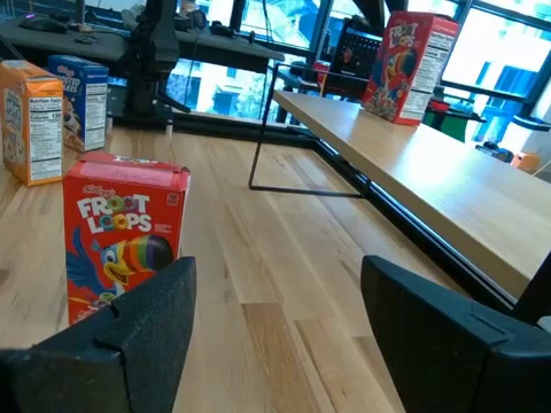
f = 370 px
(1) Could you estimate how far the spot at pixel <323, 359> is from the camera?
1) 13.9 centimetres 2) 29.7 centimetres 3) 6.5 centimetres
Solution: 2) 29.7 centimetres
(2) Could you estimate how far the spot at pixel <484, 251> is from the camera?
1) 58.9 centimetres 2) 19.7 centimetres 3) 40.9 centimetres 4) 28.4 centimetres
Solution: 2) 19.7 centimetres
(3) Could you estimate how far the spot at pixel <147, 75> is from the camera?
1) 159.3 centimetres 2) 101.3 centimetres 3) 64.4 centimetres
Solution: 3) 64.4 centimetres
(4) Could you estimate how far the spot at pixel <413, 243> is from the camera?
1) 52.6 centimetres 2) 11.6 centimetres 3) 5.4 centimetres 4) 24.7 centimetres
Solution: 1) 52.6 centimetres
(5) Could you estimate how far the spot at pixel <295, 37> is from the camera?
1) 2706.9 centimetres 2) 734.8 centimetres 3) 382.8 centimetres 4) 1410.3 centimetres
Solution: 3) 382.8 centimetres
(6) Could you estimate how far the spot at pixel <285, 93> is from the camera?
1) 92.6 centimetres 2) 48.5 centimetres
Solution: 2) 48.5 centimetres
